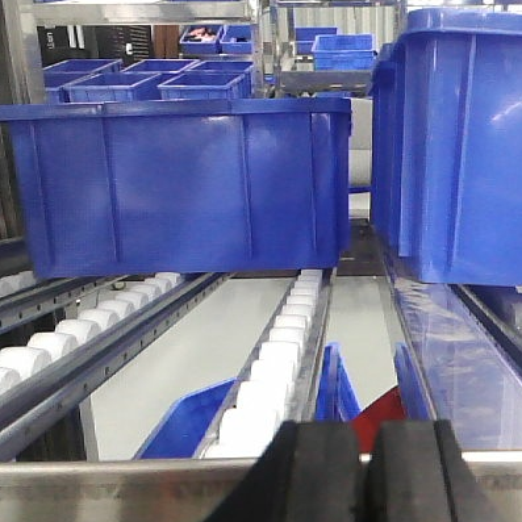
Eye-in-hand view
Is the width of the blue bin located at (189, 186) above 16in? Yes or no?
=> no
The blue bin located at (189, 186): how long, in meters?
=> 0.319m
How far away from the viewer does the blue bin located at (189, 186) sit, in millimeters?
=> 633mm
